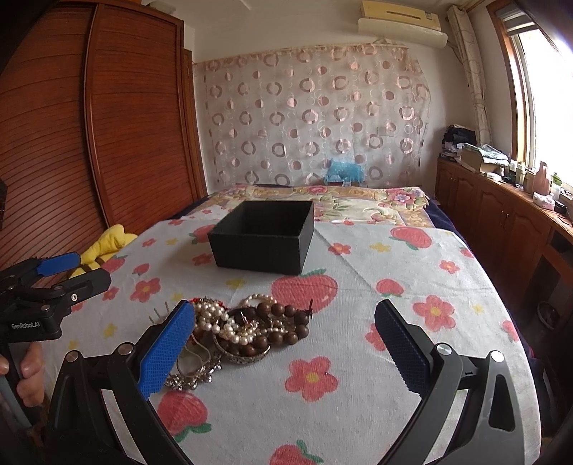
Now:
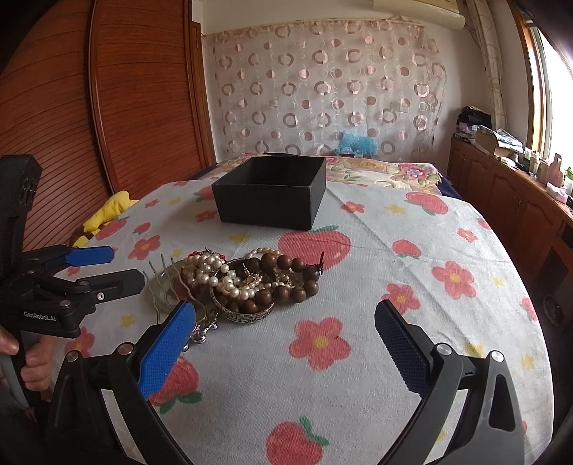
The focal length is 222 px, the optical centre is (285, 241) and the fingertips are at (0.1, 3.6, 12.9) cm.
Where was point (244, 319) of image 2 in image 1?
[245, 361]
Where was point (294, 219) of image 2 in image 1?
[284, 265]
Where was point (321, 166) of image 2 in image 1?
[309, 212]
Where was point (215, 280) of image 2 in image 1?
[217, 328]
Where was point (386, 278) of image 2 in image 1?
[370, 317]
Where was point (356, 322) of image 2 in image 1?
[343, 359]
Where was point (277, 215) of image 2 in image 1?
[269, 262]
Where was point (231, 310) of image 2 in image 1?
[232, 354]
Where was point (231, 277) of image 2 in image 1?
[231, 325]
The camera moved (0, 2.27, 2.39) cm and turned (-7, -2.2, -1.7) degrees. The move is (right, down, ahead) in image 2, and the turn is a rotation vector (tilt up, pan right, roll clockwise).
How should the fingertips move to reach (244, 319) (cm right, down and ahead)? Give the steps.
Match in image 1: (245, 361)
Lens distortion: too large to triangulate
Depth by eye ≈ 16.0 cm
Right of the camera ≈ -3.1 cm
Down from the camera ≈ 6.0 cm
From the fingertips = (right, down, depth) - fingertips = (-3.1, 6.0, 16.0) - (0.1, 3.6, 12.9) = (-3.2, 2.4, 3.1) cm
Between the fingers? no
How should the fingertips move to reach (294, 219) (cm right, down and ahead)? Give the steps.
Match in image 1: (284, 265)
Lens distortion: small
With the camera's turn undone = (284, 265) rotated by (7, 2.2, 1.7) degrees = (292, 238)
Shift in y = 238 - 219 = 19 px
Pixels from centre = 238 - 241 = -3 px
Depth = (focal length × move down - pixels from centre × move ahead) / shift = (222 × 2.27 - (-3) × 2.39) / 19 = (503.94 - (-7.17)) / 19 = 511.11 / 19 = 26.9 cm
Right of the camera = (x - centre x) × depth / focal length = (294 - 285) × 26.9 / 222 = 1.1 cm
Down from the camera = (y - centre y) × depth / focal length = (219 - 241) × 26.9 / 222 = -2.7 cm
From the fingertips = (right, down, depth) - fingertips = (1.1, -2.7, 26.9) - (0.1, 3.6, 12.9) = (1.0, -6.3, 14.0) cm
Between the fingers? no
